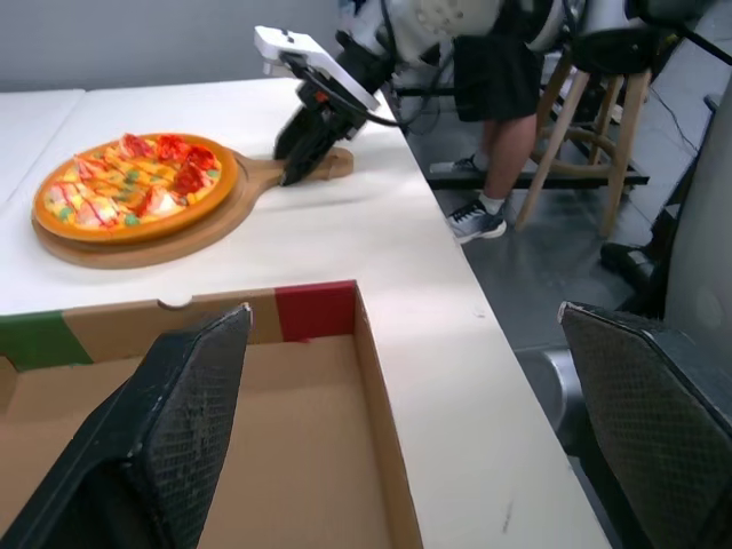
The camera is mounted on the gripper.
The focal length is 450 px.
### Which one is closer to the lens, the spot at pixel (587, 502) or the spot at pixel (176, 531), in this image?
spot at pixel (176, 531)

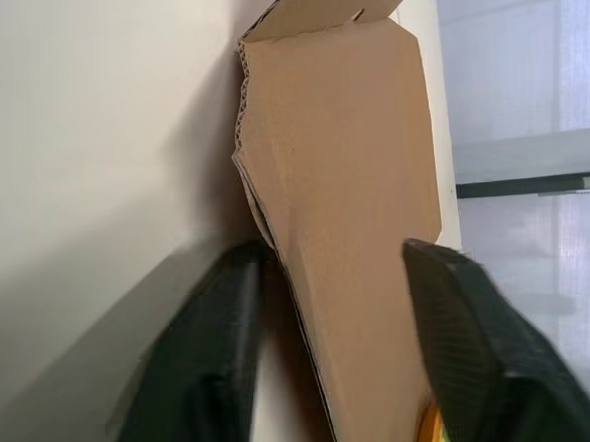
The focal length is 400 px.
### Which one is closer to the lens, the spot at pixel (201, 63) or the spot at pixel (581, 287), in this image?
spot at pixel (201, 63)

